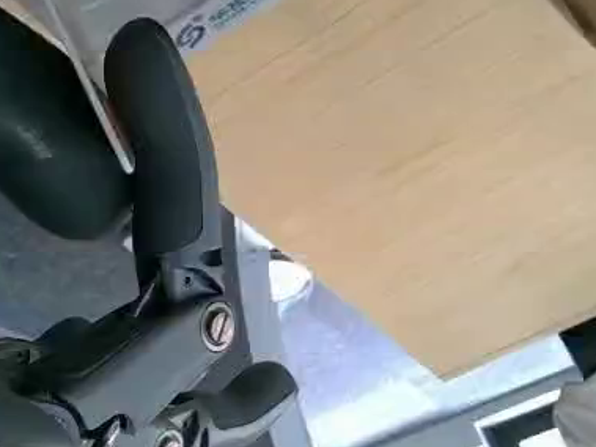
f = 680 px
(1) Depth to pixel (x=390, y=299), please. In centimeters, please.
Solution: 44.0 cm
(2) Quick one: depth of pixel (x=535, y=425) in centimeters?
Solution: 357.1 cm
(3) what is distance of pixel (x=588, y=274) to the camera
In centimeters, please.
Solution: 49.8 cm
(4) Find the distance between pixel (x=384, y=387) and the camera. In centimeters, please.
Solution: 287.0 cm
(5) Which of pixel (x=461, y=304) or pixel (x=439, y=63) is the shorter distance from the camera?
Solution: pixel (x=439, y=63)
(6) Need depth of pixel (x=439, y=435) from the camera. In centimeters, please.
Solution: 355.1 cm
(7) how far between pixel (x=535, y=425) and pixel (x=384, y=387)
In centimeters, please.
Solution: 109.9 cm
